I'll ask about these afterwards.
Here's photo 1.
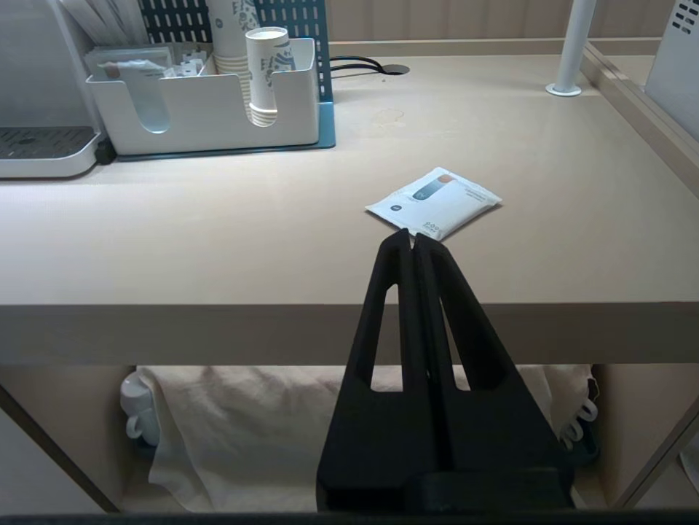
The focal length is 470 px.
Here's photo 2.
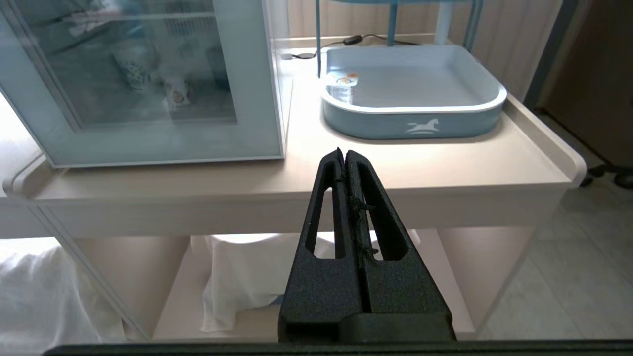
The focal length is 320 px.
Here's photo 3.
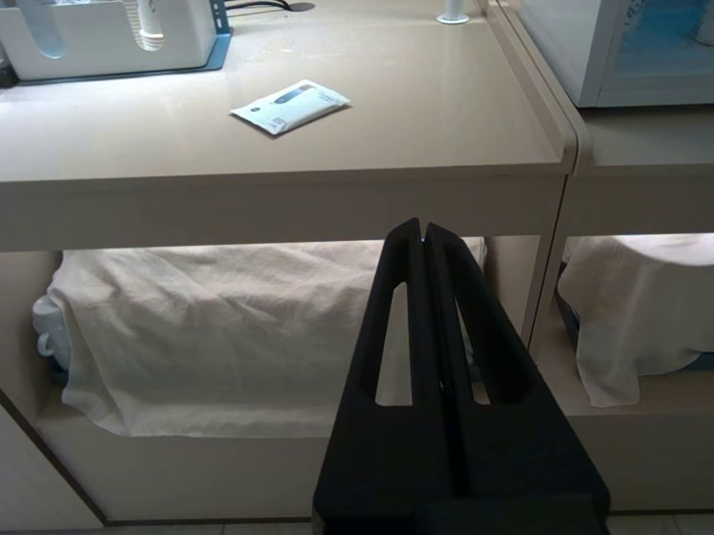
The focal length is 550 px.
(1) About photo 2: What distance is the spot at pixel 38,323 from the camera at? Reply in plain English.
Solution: Around 814 mm.
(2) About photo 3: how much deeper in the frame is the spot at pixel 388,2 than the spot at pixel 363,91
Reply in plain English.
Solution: 305 mm farther.
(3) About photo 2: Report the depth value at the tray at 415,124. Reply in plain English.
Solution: 550 mm, roughly.
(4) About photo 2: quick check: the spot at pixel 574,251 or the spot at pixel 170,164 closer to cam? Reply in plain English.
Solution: The closer one is the spot at pixel 170,164.
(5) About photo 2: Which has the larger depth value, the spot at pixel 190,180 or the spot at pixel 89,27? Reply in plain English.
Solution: The spot at pixel 190,180.
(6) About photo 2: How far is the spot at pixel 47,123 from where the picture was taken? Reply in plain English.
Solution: It's 468 mm away.
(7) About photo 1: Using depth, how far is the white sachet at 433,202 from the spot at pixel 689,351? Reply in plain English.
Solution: Estimated: 301 mm.
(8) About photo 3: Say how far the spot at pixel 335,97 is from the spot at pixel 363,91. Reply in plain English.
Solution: My estimate is 53 mm.
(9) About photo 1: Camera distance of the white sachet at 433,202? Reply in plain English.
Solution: I'd estimate 532 mm.
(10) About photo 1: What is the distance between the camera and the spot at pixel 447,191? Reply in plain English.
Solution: The spot at pixel 447,191 sits about 546 mm away.
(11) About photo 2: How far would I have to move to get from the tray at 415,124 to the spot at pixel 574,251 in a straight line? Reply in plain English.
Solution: It's about 1370 mm.
